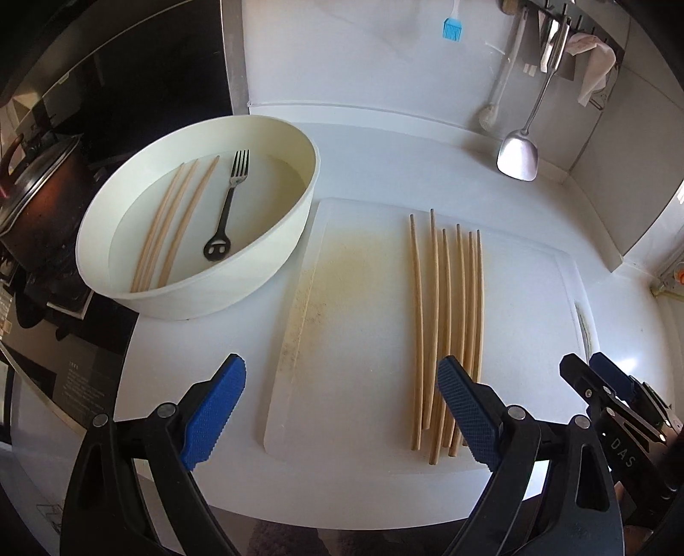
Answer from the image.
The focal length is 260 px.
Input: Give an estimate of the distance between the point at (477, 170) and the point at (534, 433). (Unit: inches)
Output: Between the point at (477, 170) and the point at (534, 433), the distance is 17.9 inches.
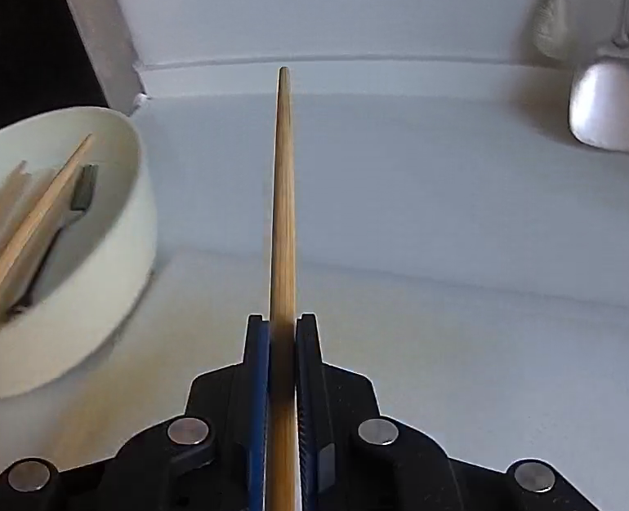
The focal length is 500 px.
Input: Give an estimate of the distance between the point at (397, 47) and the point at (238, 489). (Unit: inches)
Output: Between the point at (397, 47) and the point at (238, 489), the distance is 18.7 inches.
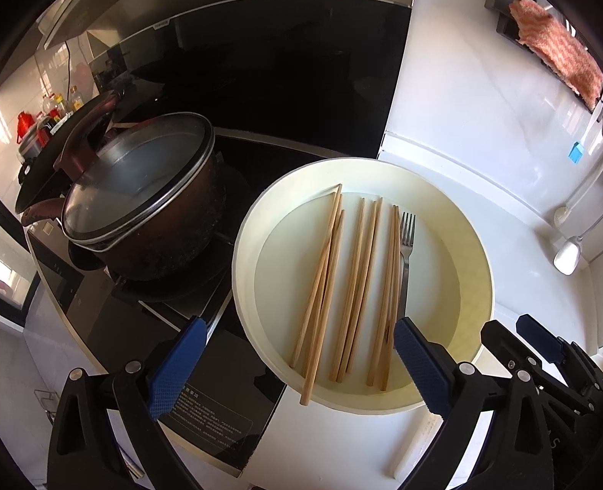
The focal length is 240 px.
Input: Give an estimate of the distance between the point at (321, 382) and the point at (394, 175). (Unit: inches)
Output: Between the point at (321, 382) and the point at (394, 175), the distance is 10.4 inches.
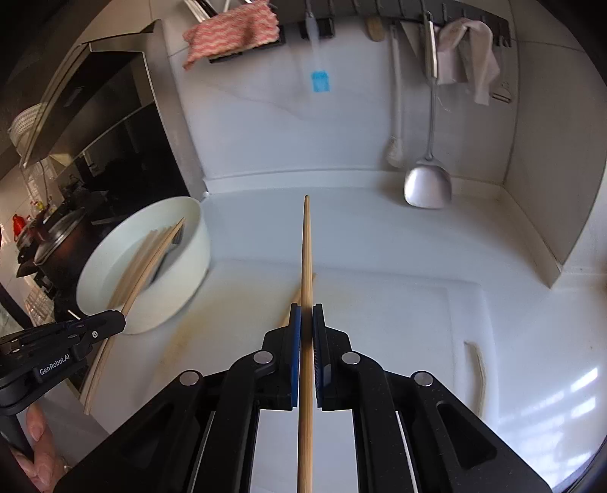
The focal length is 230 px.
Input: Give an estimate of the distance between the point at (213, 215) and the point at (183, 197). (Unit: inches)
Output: Between the point at (213, 215) and the point at (183, 197), the distance is 3.7 inches.
